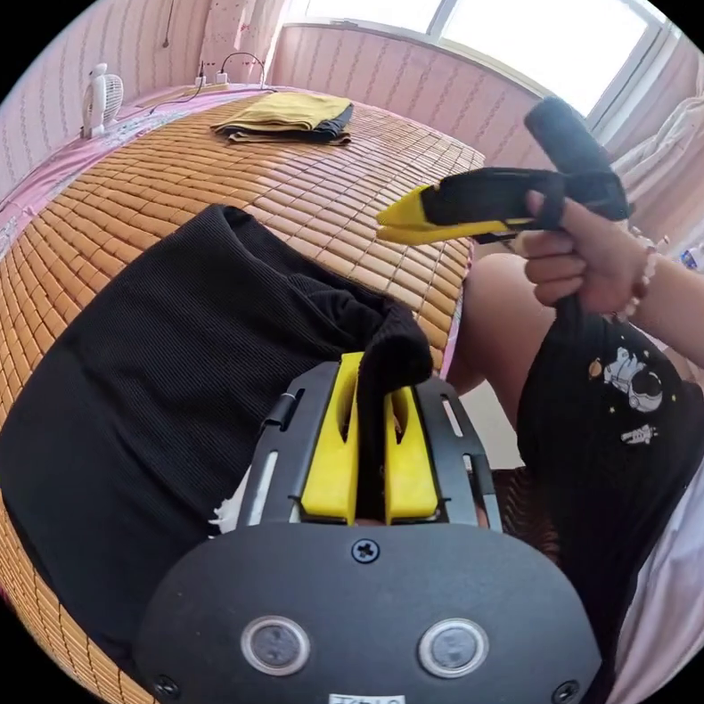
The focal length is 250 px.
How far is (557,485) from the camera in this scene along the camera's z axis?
167mm

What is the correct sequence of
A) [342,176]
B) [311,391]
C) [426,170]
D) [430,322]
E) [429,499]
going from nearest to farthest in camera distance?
[429,499] < [311,391] < [430,322] < [342,176] < [426,170]

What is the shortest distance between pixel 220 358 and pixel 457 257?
0.275 metres

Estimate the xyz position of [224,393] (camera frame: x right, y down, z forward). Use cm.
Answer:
(-8.1, 2.6, 14.8)

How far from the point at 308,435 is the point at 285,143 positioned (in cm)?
48.0

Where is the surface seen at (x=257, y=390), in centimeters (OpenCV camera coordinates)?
(-6.1, 2.4, 15.5)

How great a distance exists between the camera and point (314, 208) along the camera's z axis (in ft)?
0.863

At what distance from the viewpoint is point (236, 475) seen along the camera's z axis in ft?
0.432

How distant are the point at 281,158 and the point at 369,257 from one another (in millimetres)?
249

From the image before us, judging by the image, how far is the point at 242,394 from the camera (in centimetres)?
15.1

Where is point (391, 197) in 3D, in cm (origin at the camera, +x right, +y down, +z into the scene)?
(5.1, -21.5, 30.9)

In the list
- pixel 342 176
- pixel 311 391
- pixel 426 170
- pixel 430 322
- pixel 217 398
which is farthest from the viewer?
pixel 426 170

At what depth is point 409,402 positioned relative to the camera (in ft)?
0.304

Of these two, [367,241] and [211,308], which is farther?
[367,241]

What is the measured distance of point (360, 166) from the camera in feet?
1.115

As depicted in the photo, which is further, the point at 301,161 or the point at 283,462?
the point at 301,161

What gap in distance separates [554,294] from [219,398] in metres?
0.229

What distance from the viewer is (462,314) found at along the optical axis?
0.283m

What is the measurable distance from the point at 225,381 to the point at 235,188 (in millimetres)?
257

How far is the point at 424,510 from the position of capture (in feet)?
0.189

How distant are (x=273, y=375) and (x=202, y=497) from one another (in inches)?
3.52

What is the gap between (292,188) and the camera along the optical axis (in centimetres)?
27.6

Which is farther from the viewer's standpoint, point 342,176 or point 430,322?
point 342,176
